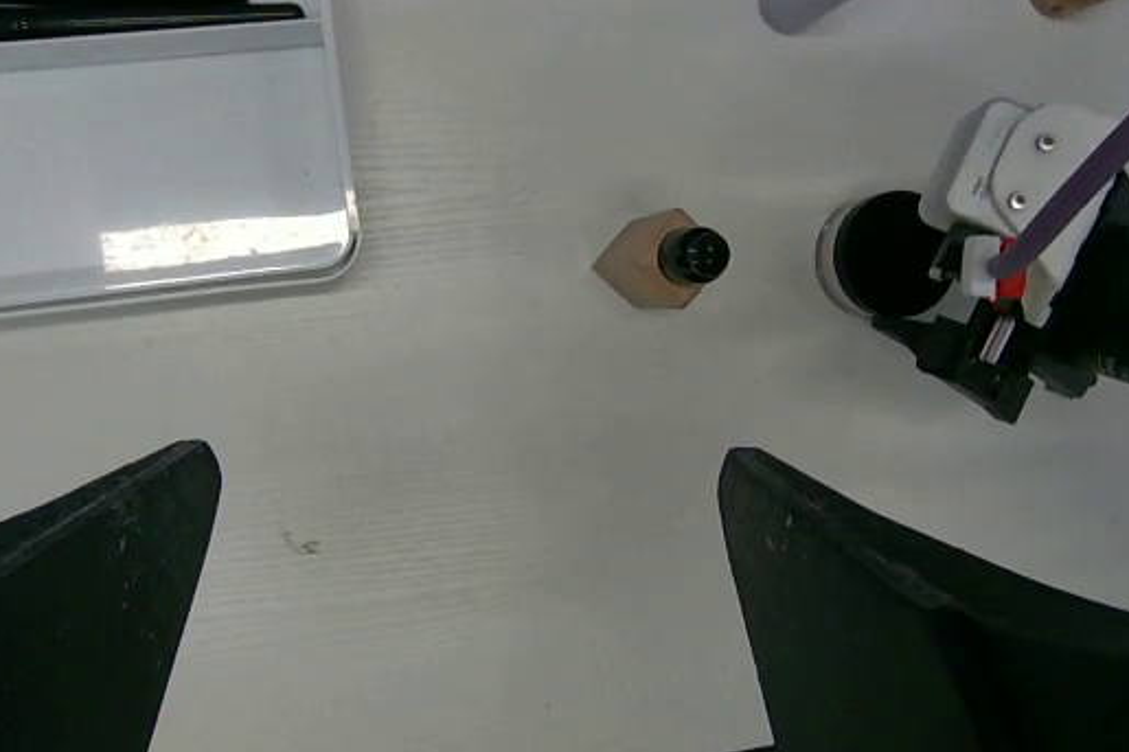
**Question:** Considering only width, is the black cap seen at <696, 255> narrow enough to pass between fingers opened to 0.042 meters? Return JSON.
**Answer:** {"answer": true}

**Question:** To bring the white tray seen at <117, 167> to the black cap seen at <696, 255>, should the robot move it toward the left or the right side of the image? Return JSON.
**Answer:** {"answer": "right"}

